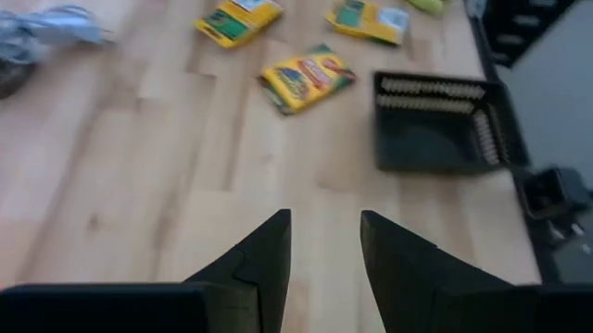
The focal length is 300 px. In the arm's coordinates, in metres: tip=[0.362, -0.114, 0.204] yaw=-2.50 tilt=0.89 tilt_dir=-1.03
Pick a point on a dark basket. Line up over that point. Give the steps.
Dark basket: pixel (447, 130)
Going straight down, the gripper lands at: (284, 297)
Gap right in the image ≈ 0.197 m
Gap up in the image ≈ 0.191 m
Image right, in the arm's axes = (cos(yaw), sin(yaw)) = (cos(-2.50), sin(-2.50)) = (-0.801, -0.598)
Image up, in the arm's axes = (-sin(yaw), cos(yaw)) = (0.598, -0.801)
Move = gap right * image right + gap up * image up = 0.197 * (-0.801, -0.598) + 0.191 * (0.598, -0.801) = (-0.044, -0.271) m
Target = tip + move = (0.362, -0.114) + (-0.044, -0.271) = (0.318, -0.385) m
Distance to move = sqrt((-0.044)^2 + (-0.271)^2) = 0.275 m
Lined up before the move (within 0.02 m)? 0.275 >= 0.02, so no
